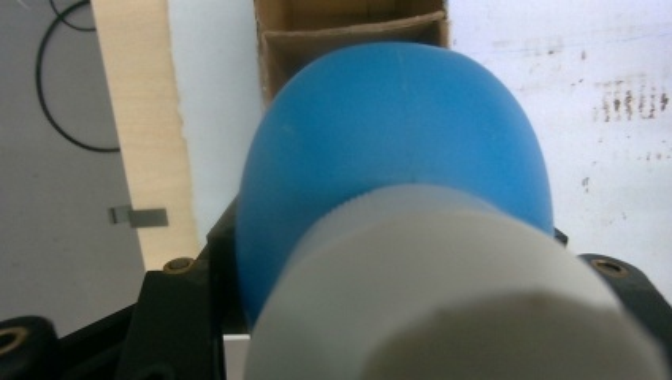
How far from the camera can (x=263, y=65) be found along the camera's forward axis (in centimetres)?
17.6

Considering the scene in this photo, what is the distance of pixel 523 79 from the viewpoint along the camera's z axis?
332mm

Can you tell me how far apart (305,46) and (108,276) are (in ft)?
3.516

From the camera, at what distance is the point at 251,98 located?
1.114ft

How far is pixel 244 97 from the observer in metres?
0.339

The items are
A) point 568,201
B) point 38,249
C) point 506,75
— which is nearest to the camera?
point 506,75

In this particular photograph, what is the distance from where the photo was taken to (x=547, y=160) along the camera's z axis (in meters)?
0.348

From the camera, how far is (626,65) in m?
0.328

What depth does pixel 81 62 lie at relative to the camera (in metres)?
0.870

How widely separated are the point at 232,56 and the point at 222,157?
0.328ft

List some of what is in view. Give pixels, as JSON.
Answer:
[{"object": "white ribbed screw cap", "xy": [452, 292]}]

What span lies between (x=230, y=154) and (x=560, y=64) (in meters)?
0.336

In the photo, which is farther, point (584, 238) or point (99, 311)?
point (99, 311)

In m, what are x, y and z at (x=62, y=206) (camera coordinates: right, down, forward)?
(-0.751, 0.048, 0.939)

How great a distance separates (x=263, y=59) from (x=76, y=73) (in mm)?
967

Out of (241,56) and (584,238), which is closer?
(241,56)

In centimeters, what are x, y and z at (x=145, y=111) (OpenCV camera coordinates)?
(-19.3, -8.0, 34.8)

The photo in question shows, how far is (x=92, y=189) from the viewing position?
0.929m
